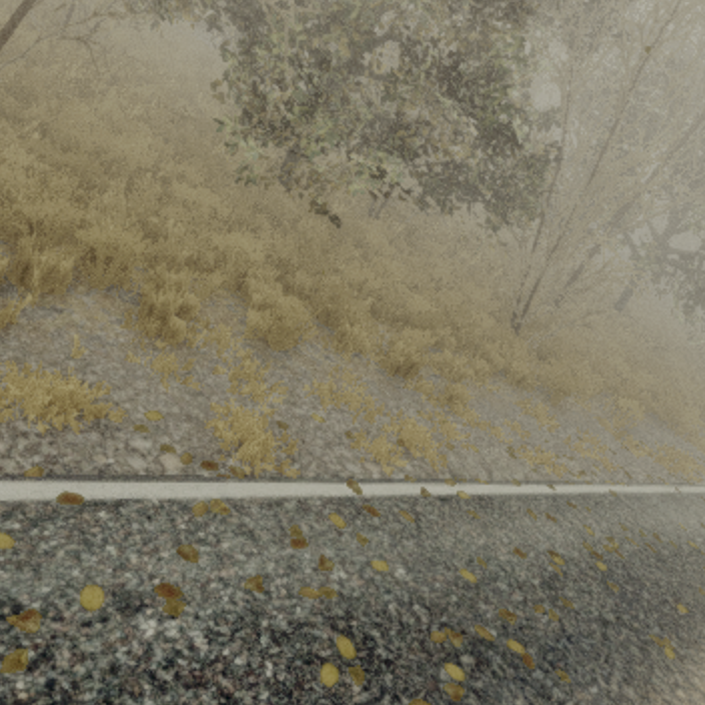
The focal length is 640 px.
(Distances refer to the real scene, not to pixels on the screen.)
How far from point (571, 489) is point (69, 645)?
607cm

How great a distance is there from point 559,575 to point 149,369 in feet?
13.6

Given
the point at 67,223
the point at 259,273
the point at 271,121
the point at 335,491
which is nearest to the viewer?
the point at 335,491

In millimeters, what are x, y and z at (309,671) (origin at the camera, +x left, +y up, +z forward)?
(220, -1781, 3701)

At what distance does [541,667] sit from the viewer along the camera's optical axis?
4.60m

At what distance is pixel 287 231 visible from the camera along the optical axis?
11.3 metres

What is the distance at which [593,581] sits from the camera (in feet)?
19.7

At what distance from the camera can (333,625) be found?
13.4 feet

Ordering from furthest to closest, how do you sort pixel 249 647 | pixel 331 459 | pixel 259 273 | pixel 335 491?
pixel 259 273 > pixel 331 459 > pixel 335 491 > pixel 249 647

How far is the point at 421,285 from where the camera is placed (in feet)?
42.0

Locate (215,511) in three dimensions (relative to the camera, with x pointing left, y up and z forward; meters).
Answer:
(0.89, -1.06, 4.48)

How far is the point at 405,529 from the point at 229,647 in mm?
2052

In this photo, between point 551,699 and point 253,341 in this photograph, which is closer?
point 551,699

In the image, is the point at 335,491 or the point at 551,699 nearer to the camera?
the point at 551,699

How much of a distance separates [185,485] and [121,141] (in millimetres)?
6798

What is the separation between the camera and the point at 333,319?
8730 mm

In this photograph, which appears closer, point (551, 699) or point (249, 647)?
point (249, 647)

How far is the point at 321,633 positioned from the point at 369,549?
989 mm

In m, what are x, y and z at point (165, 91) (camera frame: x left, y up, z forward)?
(3.74, 5.34, 13.44)

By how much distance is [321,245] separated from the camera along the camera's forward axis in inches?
424

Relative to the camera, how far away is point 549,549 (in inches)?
242

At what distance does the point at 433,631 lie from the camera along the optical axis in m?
4.40

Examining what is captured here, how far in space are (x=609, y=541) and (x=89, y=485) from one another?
17.5ft
